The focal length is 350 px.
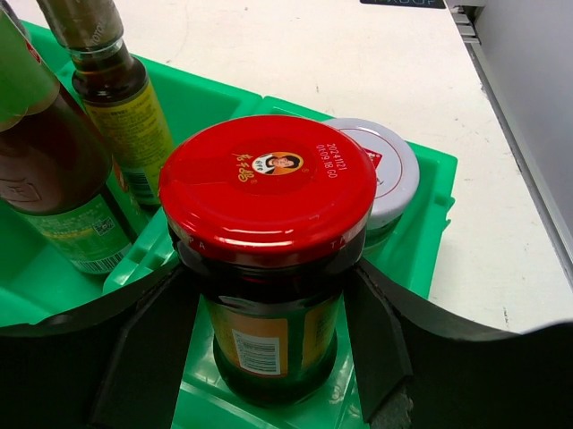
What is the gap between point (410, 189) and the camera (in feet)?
0.52

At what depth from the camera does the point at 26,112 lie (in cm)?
12.8

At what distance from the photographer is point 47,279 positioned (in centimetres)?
22.5

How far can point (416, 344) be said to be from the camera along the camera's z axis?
0.07 m

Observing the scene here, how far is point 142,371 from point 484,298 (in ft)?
0.73

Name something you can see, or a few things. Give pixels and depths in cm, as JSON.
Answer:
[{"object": "metal rail", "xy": [510, 134], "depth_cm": 32.6}, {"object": "red-labelled bottle", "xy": [45, 179], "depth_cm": 14.8}, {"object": "dark yellow-capped bottle", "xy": [117, 89], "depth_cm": 17.5}, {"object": "red-capped jar", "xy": [269, 191], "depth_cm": 9.6}, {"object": "bin", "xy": [421, 242], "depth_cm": 16.5}, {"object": "white-lidded jar", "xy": [385, 164], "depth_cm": 16.3}]

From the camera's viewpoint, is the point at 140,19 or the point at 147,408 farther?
the point at 140,19

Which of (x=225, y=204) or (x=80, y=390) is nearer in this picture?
(x=80, y=390)

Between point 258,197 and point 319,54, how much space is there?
0.33 meters

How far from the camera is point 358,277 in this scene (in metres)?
0.12

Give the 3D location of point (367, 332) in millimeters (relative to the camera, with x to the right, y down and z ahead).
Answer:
(24, 33, 103)

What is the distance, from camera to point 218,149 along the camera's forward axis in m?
0.11

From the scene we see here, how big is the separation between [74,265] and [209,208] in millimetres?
160

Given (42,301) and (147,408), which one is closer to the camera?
(147,408)

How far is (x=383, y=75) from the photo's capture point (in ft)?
1.18

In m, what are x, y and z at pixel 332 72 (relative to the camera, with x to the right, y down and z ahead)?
(0.047, -0.151, 0.358)

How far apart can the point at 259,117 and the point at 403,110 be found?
0.25 metres

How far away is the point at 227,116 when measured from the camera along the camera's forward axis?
0.23 meters
